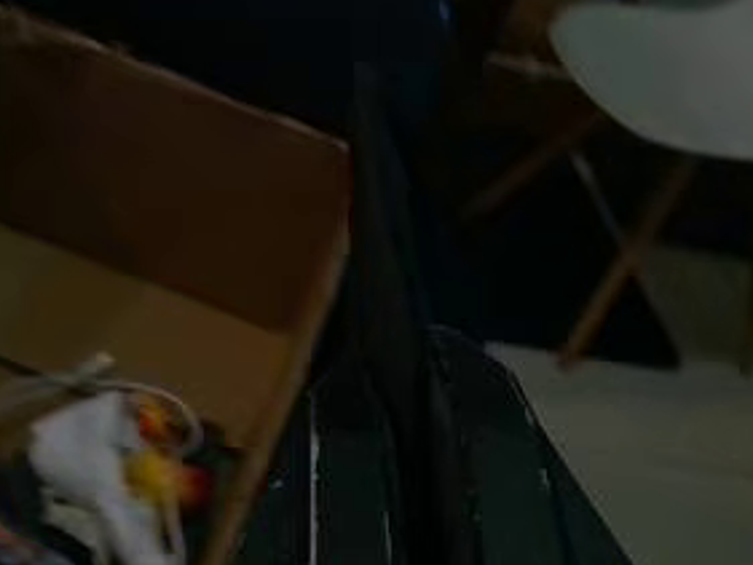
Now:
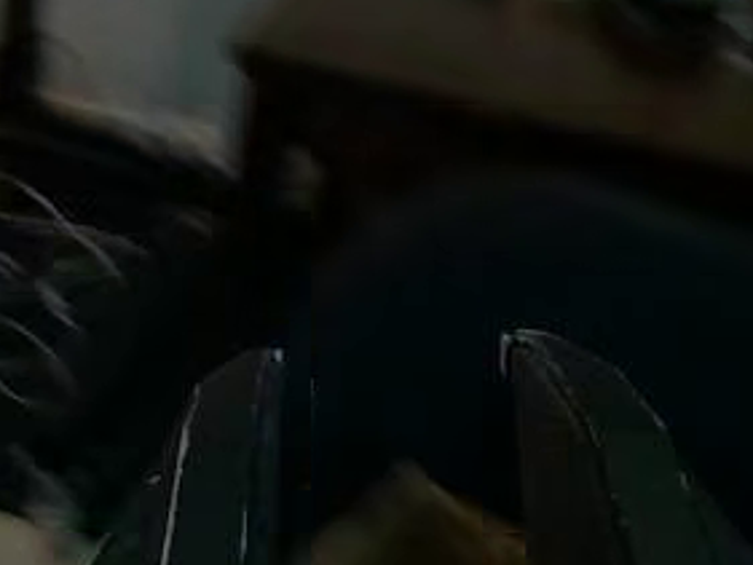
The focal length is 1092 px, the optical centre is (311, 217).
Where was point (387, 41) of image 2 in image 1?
out of view
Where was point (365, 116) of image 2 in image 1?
out of view
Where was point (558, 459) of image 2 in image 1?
on the gripper
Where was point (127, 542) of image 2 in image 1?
on the gripper
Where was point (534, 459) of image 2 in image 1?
on the gripper
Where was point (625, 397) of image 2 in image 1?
on the gripper
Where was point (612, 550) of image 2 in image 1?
on the gripper
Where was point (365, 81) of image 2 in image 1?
out of view
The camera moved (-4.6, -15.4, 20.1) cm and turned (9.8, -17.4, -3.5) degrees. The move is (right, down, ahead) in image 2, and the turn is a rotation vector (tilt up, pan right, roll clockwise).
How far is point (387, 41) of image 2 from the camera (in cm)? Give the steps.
Match in image 1: out of view, so can't triangulate
Estimated depth ≈ 78.3 cm
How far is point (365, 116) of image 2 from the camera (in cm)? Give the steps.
Match in image 1: out of view, so can't triangulate
Estimated depth ≈ 73.5 cm
